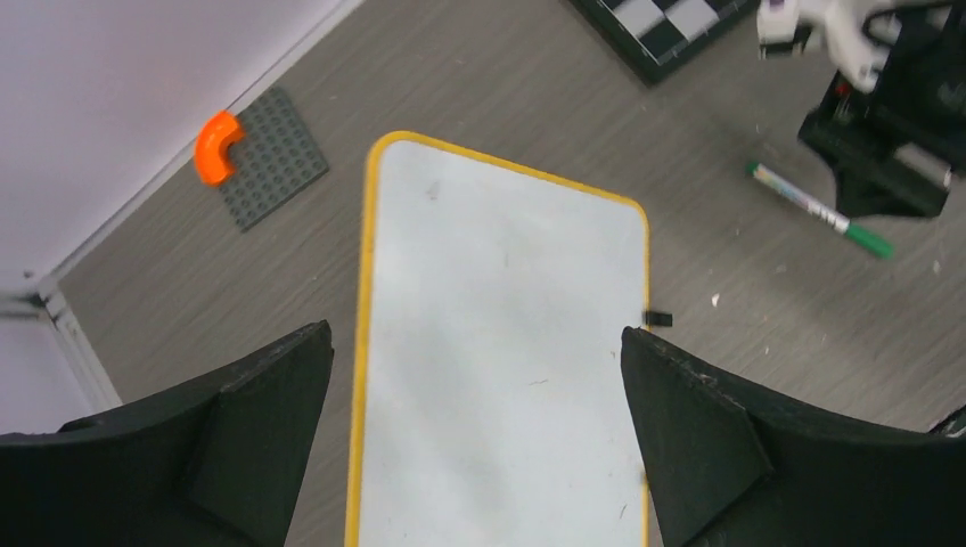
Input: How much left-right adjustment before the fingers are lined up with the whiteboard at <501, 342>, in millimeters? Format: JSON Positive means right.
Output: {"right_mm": 16}
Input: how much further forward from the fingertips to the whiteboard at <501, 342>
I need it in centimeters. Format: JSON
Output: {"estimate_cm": 10.1}
